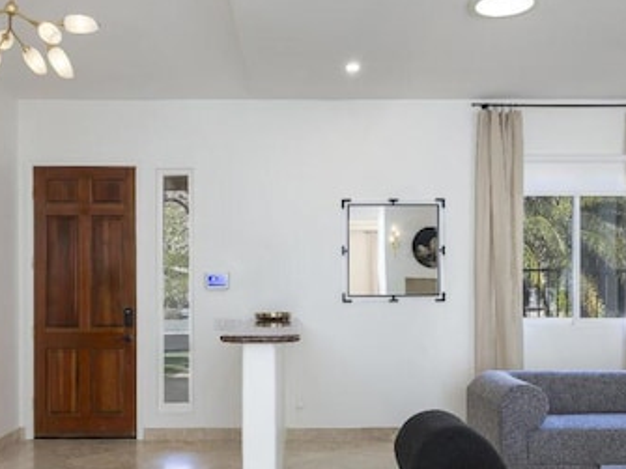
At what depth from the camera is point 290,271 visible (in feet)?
18.1

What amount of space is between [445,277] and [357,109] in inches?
66.8

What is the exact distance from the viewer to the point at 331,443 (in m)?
5.23

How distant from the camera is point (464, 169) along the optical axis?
18.5 ft

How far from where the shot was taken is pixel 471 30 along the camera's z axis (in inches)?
164

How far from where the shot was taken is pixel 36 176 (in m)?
5.57

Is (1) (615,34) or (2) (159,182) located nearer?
(1) (615,34)

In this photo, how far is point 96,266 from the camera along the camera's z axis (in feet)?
18.1

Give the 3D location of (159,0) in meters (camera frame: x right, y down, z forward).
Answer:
(-0.95, -1.43, 3.98)

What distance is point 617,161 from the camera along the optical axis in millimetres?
5659

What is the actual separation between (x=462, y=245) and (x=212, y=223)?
2.25 metres

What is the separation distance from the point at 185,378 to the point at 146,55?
107 inches

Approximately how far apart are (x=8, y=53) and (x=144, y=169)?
140cm

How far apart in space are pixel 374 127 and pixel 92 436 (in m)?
3.75

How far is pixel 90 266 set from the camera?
5.50 metres

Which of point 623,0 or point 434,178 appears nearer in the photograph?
point 623,0

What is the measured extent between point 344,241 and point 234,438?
201 cm

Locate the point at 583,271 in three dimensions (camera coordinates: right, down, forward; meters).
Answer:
(2.44, 0.35, 5.62)

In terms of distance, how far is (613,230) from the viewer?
5.62 m

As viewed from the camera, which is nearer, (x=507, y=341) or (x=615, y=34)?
(x=615, y=34)

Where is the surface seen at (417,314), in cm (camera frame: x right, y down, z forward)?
(93, 73, 549)
